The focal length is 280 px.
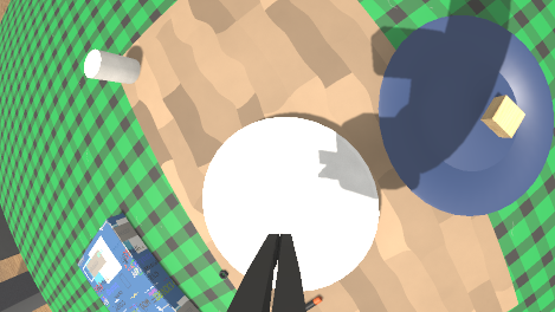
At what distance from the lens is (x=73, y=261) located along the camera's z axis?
1.337 ft

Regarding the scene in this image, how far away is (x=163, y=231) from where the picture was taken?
13.00 inches

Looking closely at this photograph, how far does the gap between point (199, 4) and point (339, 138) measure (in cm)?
22.2

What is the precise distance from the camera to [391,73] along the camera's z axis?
0.228 metres

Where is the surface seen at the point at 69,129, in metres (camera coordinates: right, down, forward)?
(-0.337, -0.044, 0.373)

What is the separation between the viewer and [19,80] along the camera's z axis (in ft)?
1.406

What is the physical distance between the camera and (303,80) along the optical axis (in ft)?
0.868

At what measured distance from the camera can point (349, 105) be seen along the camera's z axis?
0.836 feet

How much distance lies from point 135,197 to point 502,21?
47.6 centimetres

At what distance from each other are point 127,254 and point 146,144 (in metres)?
0.143

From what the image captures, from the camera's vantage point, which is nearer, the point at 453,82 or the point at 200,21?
the point at 453,82

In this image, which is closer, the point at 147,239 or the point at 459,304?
the point at 459,304

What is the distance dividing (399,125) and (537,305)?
0.298 m

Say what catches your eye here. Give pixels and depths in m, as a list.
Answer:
- book [134, 280]: 0.317 m
- cylinder [111, 67]: 0.272 m
- cube [503, 116]: 0.187 m
- plate [291, 197]: 0.274 m

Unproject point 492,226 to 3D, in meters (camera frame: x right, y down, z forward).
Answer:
(0.218, 0.071, 0.224)

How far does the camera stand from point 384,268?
258 millimetres

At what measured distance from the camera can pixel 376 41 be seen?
0.792ft
